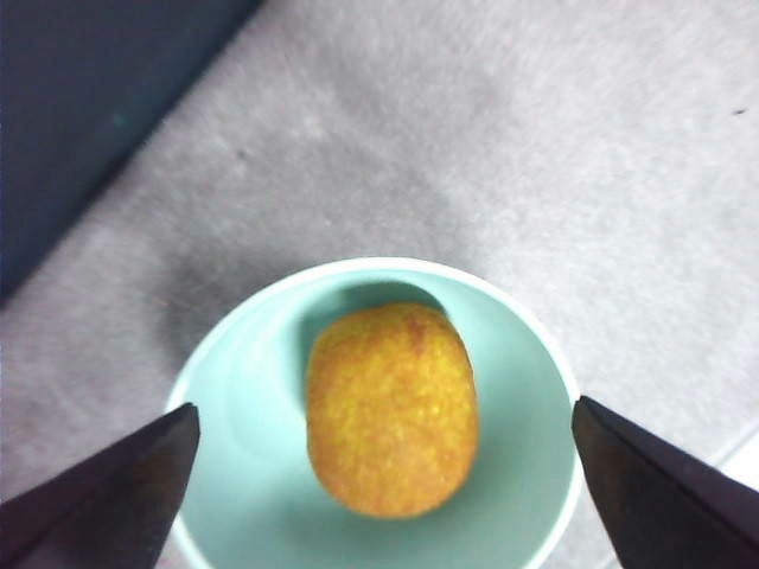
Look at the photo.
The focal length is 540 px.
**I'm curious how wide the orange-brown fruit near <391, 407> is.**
about 2.2 inches

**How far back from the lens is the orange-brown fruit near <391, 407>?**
about 6.3 inches

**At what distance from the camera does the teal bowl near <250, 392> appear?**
about 7.4 inches

